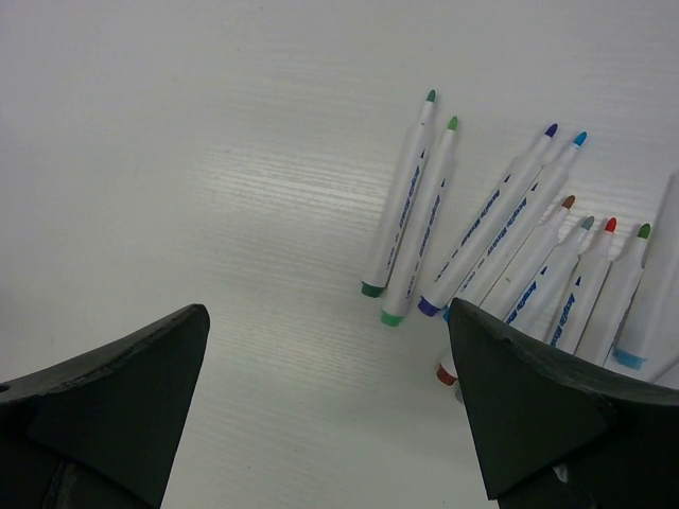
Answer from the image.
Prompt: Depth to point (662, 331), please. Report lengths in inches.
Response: About 7.7 in.

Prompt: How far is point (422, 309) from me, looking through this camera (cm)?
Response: Maybe 21.9 cm.

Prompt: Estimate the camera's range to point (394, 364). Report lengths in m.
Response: 0.230 m or so.

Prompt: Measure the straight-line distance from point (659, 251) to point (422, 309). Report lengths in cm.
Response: About 11.2 cm apart.

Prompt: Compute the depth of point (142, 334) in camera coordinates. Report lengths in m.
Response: Looks like 0.112 m.

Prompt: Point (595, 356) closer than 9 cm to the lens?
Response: No.

